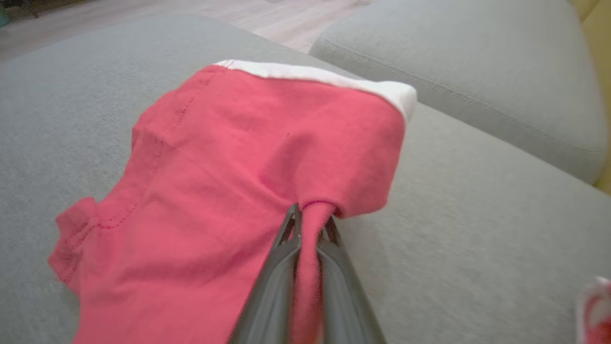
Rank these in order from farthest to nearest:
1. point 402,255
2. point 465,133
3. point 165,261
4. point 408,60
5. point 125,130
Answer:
point 408,60 → point 465,133 → point 125,130 → point 402,255 → point 165,261

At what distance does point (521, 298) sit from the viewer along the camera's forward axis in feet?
0.460

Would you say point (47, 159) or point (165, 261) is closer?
point (165, 261)

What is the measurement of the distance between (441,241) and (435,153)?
0.095 m

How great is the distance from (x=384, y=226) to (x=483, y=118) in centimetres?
34.6

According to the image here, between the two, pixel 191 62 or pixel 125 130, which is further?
pixel 191 62

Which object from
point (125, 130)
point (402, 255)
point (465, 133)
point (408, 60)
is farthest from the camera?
point (408, 60)

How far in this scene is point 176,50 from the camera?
10.66 inches

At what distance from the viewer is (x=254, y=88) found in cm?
17.2

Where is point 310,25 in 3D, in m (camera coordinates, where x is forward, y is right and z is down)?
(1.238, 0.021, -0.883)

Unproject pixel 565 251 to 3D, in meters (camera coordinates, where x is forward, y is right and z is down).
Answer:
(0.169, 0.197, 0.045)

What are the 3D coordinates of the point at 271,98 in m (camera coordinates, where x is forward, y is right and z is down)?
(0.168, -0.025, -0.066)

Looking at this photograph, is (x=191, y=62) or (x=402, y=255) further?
(x=191, y=62)

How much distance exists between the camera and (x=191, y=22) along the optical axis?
1.089ft

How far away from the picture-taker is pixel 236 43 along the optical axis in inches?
11.99

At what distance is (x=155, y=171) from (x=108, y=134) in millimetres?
67

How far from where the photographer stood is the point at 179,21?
328 millimetres

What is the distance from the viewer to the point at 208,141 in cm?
15.6

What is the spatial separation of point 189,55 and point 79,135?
0.150 metres

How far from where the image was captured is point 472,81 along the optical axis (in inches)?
15.11

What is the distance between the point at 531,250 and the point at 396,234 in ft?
0.339

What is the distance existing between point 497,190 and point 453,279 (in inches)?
4.19

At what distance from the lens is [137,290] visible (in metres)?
0.117
